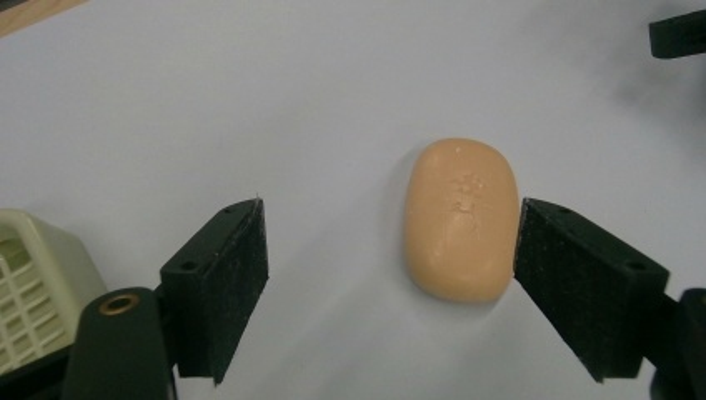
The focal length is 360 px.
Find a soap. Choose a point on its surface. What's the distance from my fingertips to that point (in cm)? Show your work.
Where the fingertips would meet: pixel (383, 224), depth ≈ 11.4 cm
Soap: pixel (460, 219), depth ≈ 17.1 cm
Ahead = object depth - fingertip depth = 17.1 - 11.4 = 5.7 cm
Right of the fingertips ≈ 4.1 cm
Down from the fingertips ≈ 0.1 cm
Distance = √(ahead² + right² + down²) = √(5.7² + 4.1² + 0.1²) = 7.0 cm
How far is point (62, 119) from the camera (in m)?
0.231
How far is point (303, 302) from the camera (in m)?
0.177
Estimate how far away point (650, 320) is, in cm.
6.6
